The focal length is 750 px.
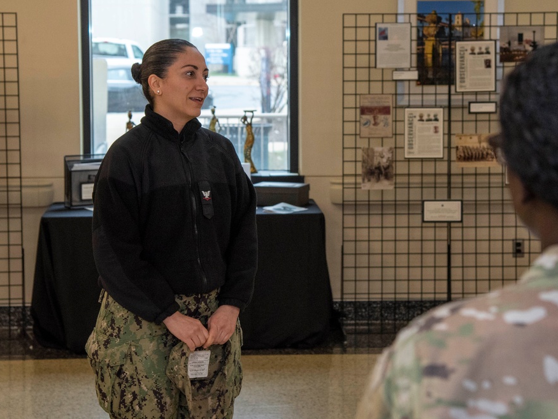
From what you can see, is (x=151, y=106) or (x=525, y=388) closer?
(x=525, y=388)

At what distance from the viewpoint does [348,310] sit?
16.2ft

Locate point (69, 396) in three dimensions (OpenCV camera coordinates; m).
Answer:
(-1.02, 0.91, 3.64)

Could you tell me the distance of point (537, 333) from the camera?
673 millimetres

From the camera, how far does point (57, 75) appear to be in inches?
186

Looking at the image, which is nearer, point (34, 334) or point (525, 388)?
point (525, 388)

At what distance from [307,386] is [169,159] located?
6.93 ft

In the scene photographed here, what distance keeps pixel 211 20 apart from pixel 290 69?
63 cm

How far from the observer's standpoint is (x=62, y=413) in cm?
344

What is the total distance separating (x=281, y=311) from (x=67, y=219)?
1306mm

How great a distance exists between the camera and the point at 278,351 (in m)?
4.34

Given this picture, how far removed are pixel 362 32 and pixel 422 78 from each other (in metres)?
0.48

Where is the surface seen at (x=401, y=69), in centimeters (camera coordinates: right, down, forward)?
(76, -86, 466)

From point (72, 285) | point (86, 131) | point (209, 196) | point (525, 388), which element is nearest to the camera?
point (525, 388)

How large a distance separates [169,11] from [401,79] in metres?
1.63

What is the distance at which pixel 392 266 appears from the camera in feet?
16.2

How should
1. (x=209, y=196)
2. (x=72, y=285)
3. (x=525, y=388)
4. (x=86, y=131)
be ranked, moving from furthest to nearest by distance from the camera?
(x=86, y=131)
(x=72, y=285)
(x=209, y=196)
(x=525, y=388)

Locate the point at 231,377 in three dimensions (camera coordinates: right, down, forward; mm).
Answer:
(-133, 470, 2113)

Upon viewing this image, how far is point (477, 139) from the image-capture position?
462 centimetres

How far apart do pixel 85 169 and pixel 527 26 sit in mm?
2820

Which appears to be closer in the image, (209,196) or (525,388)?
(525,388)

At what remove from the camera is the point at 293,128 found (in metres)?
5.06

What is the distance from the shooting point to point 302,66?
4.84 meters
